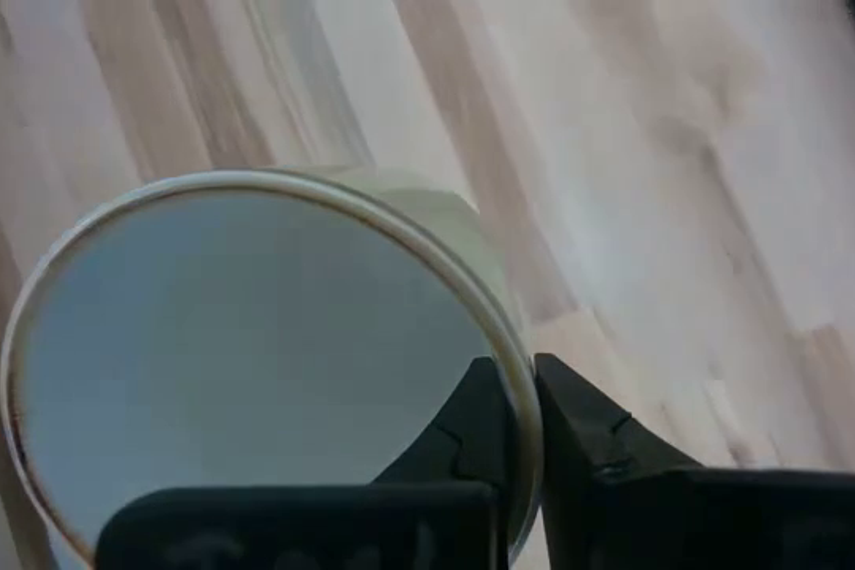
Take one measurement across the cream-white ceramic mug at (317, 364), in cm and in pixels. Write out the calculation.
True size ≈ 9.3 cm
Opposite edges: (1, 369), (529, 361)
Size in pixels = √((529 - 1)² + (369 - 361)²) = 528 px
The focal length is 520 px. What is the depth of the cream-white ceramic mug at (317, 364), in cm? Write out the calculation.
Distance = focal length · true size / size in pixels = 520 · 9.3 / 528 = 9.2 cm
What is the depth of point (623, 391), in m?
0.278
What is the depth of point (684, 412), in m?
0.276
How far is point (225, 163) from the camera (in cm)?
29.9
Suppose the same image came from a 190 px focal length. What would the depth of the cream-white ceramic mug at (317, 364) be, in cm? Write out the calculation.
Distance = focal length · true size / size in pixels = 190 · 9.3 / 528 = 3.3 cm
